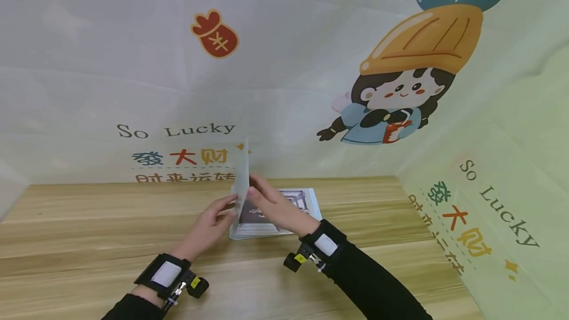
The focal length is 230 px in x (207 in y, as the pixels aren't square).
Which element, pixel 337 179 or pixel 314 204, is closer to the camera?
pixel 314 204

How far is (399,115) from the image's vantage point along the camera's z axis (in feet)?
1.727

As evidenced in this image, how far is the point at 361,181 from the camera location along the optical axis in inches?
28.67

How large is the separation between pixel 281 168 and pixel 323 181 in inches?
5.66

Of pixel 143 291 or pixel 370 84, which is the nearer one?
pixel 143 291

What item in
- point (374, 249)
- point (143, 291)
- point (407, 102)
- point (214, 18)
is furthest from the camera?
point (374, 249)

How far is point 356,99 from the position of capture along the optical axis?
1.483 feet

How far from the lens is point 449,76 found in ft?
1.518

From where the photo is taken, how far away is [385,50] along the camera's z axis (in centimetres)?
38.4

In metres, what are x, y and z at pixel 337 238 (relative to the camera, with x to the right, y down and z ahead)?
(0.073, 0.140, 0.362)

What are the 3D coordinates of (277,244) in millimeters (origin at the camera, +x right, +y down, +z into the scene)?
(-34, 228, 554)

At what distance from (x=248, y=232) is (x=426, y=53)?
0.534 meters

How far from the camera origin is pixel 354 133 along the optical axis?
551 millimetres

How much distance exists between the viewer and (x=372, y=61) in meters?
0.400

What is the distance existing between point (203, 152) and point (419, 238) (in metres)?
0.603

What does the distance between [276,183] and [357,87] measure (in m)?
0.373

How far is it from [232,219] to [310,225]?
16.1 centimetres

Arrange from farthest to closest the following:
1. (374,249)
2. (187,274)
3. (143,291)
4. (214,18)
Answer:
(374,249) → (187,274) → (143,291) → (214,18)

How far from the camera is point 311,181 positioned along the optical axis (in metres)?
0.694

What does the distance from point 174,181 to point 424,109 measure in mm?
655

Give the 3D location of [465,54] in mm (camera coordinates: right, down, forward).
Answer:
(319, -213, 422)

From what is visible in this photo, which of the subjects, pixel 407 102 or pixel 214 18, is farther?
pixel 407 102

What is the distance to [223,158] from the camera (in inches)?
22.38
